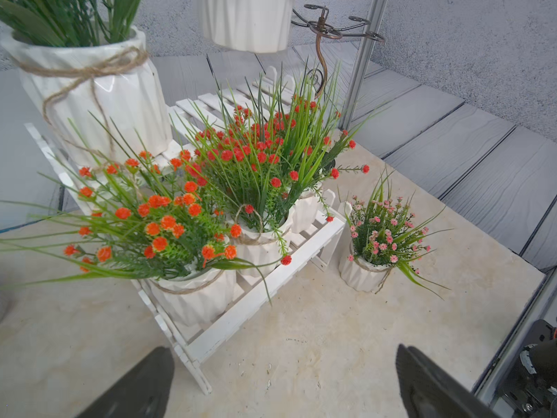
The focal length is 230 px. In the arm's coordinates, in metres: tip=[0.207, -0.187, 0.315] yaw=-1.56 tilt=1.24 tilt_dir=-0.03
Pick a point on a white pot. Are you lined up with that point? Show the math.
White pot: at (130, 94)
Where the gripper would land if lowered straight down: below the image
Error right in the image: about -0.114 m
Error up in the image: about 0.154 m
Image right, in the arm's axes = (cos(yaw), sin(yaw)) = (cos(-1.56), sin(-1.56)) = (0.011, -1.000)
Image up, in the arm's axes = (-sin(yaw), cos(yaw)) = (1.000, 0.011)
Move = error right * image right + error up * image up = -0.114 * (0.011, -1.000) + 0.154 * (1.000, 0.011) = (0.153, 0.116) m
Target = tip + move = (0.207, -0.187) + (0.153, 0.116) = (0.360, -0.071) m
Distance to move = sqrt(0.153^2 + 0.116^2) = 0.192 m
Lined up (within 0.02 m)? 0.192 >= 0.02, so no
